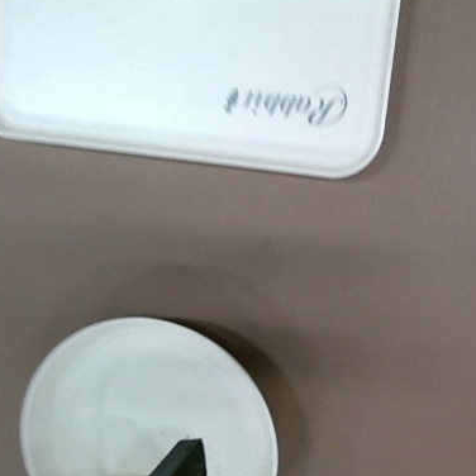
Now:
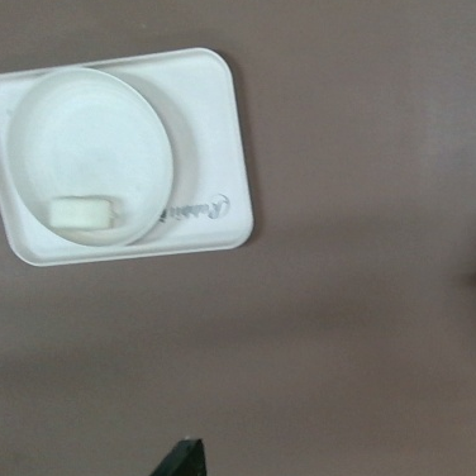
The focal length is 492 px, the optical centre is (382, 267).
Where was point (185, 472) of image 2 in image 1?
on the gripper
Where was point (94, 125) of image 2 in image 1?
out of view
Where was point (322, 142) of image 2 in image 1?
out of view
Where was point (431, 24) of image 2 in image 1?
out of view
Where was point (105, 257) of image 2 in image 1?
[117, 148]
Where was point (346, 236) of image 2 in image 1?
out of view
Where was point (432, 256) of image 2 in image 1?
out of view
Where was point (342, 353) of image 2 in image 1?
[462, 392]
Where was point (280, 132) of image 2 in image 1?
[464, 9]
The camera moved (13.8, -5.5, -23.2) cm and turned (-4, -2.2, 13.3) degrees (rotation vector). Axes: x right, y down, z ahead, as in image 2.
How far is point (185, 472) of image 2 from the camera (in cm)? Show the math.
In image 1: it moves with the camera, so can't triangulate
Depth ≈ 13.3 cm
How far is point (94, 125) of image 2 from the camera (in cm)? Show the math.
In image 1: out of view, so can't triangulate
Depth ≈ 55.9 cm
